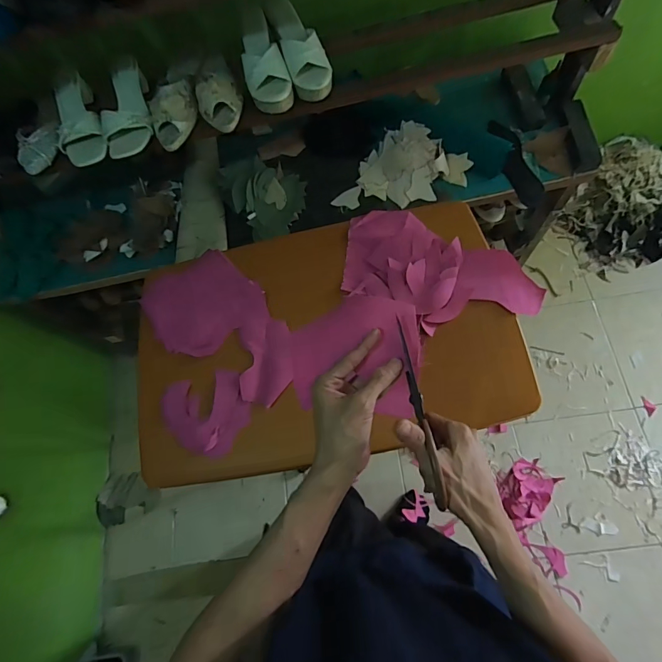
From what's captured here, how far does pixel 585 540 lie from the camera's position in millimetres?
1221

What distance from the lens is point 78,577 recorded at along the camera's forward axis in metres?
1.227

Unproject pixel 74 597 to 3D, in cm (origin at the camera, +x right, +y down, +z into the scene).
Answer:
(-76.9, 79.7, 120.0)

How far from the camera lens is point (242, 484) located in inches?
55.50

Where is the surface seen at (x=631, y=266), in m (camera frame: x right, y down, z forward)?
(1.111, -0.237, 1.481)

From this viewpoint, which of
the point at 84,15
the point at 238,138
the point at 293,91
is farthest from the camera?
the point at 238,138

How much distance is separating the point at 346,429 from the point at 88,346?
1.323 m

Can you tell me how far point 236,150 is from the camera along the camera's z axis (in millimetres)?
1069

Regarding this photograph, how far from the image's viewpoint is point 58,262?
3.318ft

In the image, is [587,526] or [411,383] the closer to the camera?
[411,383]

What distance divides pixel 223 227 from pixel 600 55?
35.00 inches

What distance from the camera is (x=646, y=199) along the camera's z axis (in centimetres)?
151.6

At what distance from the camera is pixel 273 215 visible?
0.984 meters

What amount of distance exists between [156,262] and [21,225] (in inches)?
16.22

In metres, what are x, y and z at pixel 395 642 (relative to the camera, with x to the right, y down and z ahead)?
(0.048, 0.231, 0.297)

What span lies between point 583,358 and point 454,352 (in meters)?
0.935

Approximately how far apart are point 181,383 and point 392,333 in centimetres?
49.3

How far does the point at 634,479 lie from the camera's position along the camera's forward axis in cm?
125.5

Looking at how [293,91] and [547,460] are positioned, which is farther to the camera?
[547,460]

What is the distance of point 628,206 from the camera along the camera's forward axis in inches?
59.41

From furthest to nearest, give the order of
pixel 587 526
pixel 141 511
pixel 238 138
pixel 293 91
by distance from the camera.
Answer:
pixel 141 511 → pixel 587 526 → pixel 238 138 → pixel 293 91

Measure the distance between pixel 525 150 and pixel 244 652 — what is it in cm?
113.9

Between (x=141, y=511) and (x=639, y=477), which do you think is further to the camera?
(x=141, y=511)
